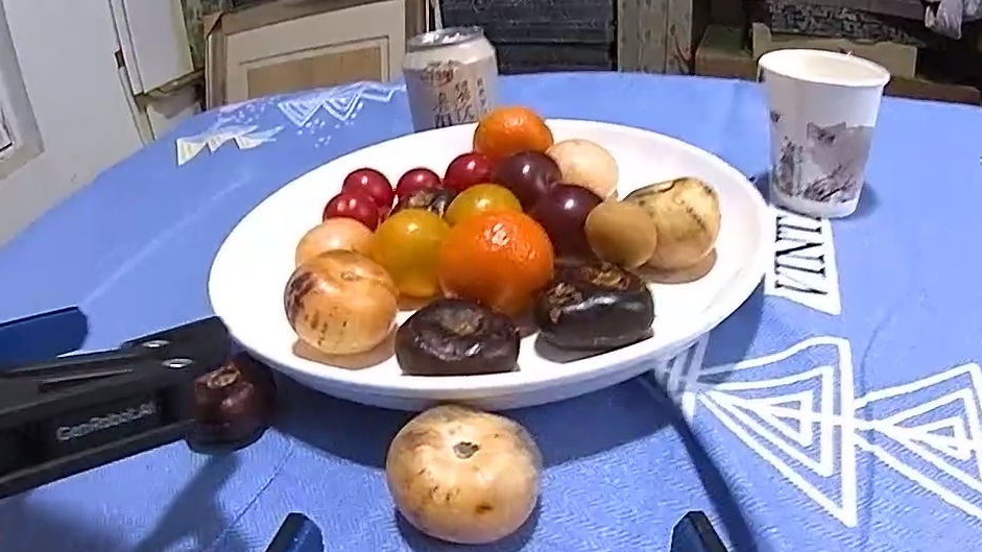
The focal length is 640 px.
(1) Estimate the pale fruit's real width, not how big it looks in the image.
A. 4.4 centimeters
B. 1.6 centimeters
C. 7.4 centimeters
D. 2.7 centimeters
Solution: A
